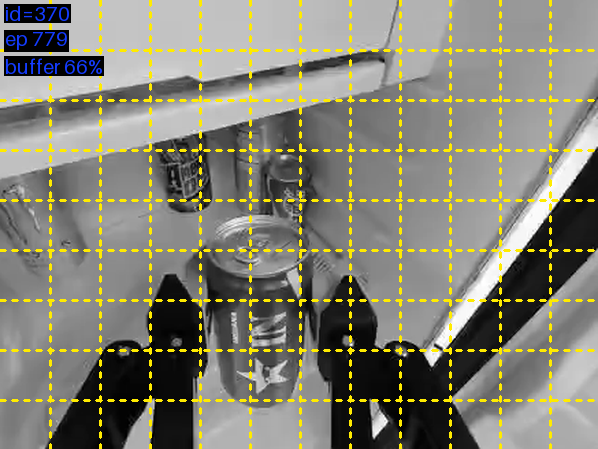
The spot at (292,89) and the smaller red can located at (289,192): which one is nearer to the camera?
the spot at (292,89)
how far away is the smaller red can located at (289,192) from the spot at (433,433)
29.2 centimetres
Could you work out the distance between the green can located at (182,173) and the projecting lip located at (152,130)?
26.6 centimetres
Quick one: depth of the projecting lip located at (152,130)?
14.4 centimetres
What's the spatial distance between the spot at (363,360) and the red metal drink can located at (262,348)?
6.2 centimetres
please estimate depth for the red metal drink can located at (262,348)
17.0 centimetres
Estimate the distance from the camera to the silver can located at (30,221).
29.5 centimetres
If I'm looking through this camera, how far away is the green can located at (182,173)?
39.8 centimetres
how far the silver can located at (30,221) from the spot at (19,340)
13.9 centimetres
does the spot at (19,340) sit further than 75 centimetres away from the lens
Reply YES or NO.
NO
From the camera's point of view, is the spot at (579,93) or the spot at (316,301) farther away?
the spot at (579,93)
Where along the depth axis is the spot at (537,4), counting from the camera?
18.0 centimetres
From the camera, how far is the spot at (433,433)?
10.2 centimetres
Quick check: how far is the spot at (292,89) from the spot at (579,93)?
15.1 centimetres
